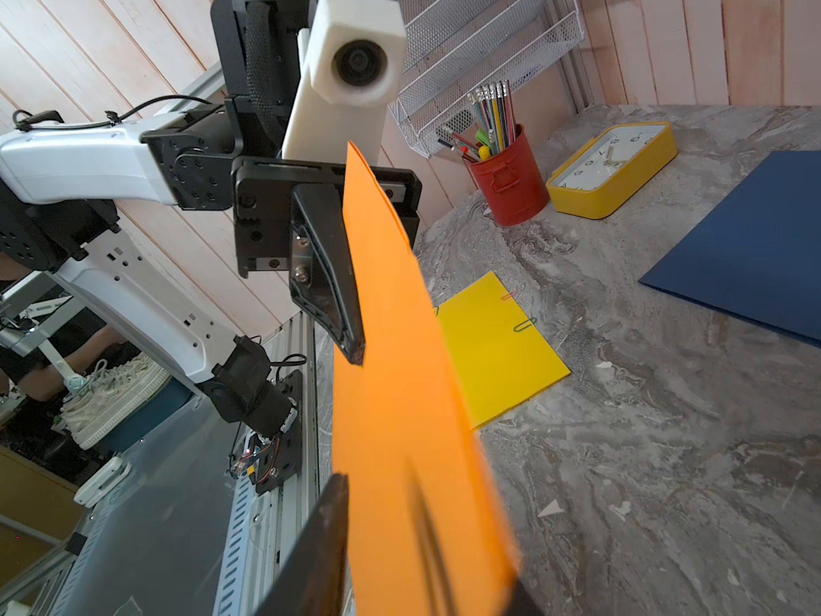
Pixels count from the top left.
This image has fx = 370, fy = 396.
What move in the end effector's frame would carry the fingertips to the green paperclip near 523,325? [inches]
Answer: 5.7 inches right, then 5.8 inches down, then 12.1 inches forward
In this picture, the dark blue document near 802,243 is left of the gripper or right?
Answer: right
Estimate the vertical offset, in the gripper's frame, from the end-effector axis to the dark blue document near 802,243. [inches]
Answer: 1.0 inches down
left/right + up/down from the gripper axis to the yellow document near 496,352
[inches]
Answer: 4.4 inches right, then 6.8 inches down
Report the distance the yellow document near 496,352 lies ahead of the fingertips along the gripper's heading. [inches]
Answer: ~11.5 inches
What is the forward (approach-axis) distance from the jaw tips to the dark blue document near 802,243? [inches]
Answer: ~9.5 inches
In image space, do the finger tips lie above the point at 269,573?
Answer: yes
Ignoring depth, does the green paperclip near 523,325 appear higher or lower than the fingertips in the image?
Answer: higher
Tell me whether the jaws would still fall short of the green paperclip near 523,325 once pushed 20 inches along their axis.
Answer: no
